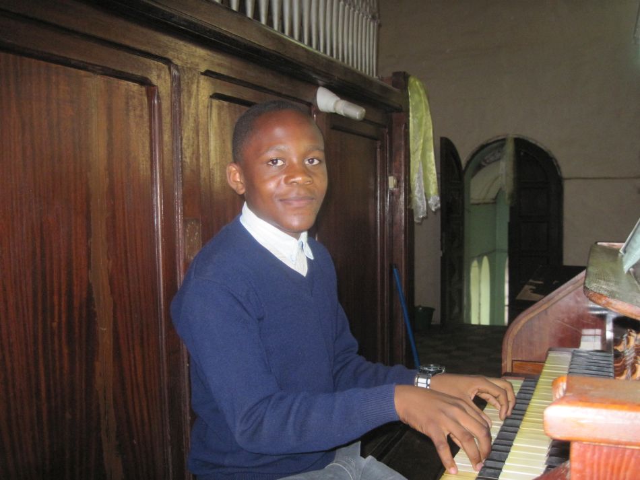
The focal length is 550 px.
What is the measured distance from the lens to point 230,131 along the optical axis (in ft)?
7.70

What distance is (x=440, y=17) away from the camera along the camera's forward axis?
7.14 metres

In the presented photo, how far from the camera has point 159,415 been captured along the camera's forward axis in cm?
198

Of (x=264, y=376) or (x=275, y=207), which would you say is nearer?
(x=264, y=376)

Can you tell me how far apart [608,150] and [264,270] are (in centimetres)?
630

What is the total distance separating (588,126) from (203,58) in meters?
5.72

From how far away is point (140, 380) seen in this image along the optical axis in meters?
1.90

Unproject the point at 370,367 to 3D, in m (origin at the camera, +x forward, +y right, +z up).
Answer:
(1.58, 0.15, -0.37)

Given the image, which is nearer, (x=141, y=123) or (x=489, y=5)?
(x=141, y=123)

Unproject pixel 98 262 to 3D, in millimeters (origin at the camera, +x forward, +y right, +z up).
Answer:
(1735, -700, -70)

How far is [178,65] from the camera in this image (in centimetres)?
201

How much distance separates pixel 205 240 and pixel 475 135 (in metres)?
5.51

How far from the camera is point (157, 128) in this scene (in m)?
1.95

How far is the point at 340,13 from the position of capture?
3215 millimetres

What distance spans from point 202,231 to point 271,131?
88 centimetres

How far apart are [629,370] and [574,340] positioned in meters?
0.56

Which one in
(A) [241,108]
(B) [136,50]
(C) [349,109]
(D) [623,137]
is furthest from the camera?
(D) [623,137]

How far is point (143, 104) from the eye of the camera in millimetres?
1910

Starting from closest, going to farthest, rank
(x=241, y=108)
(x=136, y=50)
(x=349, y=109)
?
(x=136, y=50) < (x=241, y=108) < (x=349, y=109)

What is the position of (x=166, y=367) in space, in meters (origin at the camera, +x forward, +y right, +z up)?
(2.00, -0.56, -0.46)

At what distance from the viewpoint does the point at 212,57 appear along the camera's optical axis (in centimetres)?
218

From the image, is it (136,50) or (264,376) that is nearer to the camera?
(264,376)

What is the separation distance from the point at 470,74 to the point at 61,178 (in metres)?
6.29
